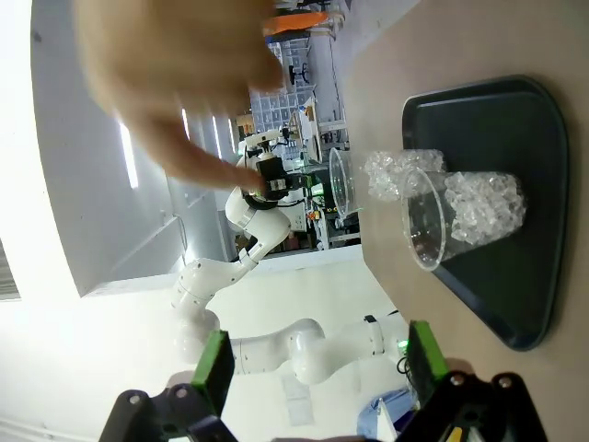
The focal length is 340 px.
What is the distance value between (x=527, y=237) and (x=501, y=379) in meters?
0.282

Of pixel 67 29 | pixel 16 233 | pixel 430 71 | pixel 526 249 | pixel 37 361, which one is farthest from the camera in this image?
pixel 67 29

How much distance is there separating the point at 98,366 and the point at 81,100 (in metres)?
2.357

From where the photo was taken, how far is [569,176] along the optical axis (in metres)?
0.209

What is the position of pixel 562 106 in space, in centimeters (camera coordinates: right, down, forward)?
(22.7, -10.4, 19.5)

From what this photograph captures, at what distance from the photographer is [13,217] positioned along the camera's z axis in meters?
1.947

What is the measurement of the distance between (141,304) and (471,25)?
183.0 centimetres

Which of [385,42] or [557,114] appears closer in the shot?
[557,114]

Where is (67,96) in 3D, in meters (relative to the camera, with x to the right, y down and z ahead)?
(-1.949, -1.199, 2.348)

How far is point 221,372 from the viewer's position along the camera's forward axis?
11.7 cm

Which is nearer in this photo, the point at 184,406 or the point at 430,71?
the point at 184,406

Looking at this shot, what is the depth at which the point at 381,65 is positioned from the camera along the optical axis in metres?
0.716

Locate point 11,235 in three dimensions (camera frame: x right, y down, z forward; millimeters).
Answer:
(-2132, 27, 1960)

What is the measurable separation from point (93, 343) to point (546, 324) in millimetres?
2118

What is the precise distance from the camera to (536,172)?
0.851 feet

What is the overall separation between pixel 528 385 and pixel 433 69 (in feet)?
1.509

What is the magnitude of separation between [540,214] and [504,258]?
0.103m

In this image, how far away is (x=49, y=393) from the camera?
5.660 ft

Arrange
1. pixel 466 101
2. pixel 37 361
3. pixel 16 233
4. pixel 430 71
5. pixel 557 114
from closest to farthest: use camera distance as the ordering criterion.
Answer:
1. pixel 557 114
2. pixel 466 101
3. pixel 430 71
4. pixel 37 361
5. pixel 16 233

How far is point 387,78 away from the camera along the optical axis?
2.304 feet

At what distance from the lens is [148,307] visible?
167.9cm

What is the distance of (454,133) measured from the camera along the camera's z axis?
43.2 centimetres
